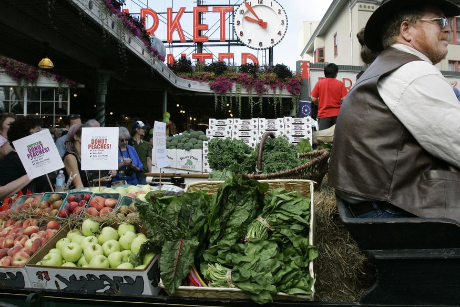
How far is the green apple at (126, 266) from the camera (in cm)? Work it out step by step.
Opposite edges: (116, 267), (133, 267)
True span ≈ 9.9 cm
Span in pixels = 133 - 116 = 17 px
Focal length ≈ 380 px
Depth = focal length × true span / span in pixels = 380 × 9.9 / 17 = 221.3 cm
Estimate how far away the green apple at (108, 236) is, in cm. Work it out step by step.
Opposite edges: (97, 239), (118, 233)
True span ≈ 14.0 cm
Span in pixels = √((118 - 97)² + (239 - 233)²) = 22 px
Depth = focal length × true span / span in pixels = 380 × 14.0 / 22 = 241.8 cm
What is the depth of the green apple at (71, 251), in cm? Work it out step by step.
Opposite edges: (61, 251), (82, 251)
True span ≈ 12.6 cm
Span in pixels = 82 - 61 = 21 px
Depth = focal length × true span / span in pixels = 380 × 12.6 / 21 = 228.0 cm
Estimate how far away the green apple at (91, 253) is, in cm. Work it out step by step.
Opposite edges: (83, 255), (101, 246)
True span ≈ 12.2 cm
Span in pixels = √((101 - 83)² + (255 - 246)²) = 20 px
Depth = focal length × true span / span in pixels = 380 × 12.2 / 20 = 231.8 cm
